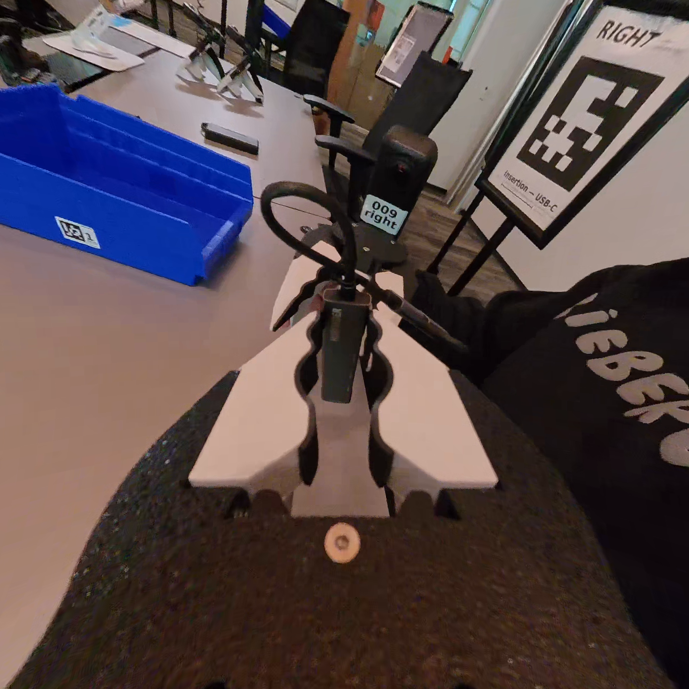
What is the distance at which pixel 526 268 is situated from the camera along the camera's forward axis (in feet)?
9.08

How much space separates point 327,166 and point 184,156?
1.16 meters

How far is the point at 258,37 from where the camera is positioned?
2161 millimetres

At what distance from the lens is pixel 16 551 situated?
197 millimetres

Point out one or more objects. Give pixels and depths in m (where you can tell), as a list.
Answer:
- framed marker sign (585,123): 0.470 m
- short black cable (294,209)
- blue bin (123,193)
- grey table (112,354): 0.303 m
- hub (341,350): 0.147 m

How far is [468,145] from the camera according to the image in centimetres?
353.5

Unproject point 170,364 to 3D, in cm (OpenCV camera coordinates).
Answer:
(-19.2, 2.2, 31.9)

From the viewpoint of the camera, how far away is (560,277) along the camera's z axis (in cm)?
247.0

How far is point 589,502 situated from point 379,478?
0.932 ft

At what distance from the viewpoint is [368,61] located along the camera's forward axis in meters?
4.17

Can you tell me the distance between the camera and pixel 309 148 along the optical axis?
0.97 metres

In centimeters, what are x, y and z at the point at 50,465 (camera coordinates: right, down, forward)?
(-23.5, 9.7, 23.1)

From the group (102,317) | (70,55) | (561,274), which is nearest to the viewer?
(102,317)

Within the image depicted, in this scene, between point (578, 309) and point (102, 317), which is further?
point (578, 309)

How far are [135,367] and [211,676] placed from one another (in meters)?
0.34

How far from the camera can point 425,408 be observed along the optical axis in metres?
0.08

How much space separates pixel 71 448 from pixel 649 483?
471 mm

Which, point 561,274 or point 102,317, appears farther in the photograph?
point 561,274
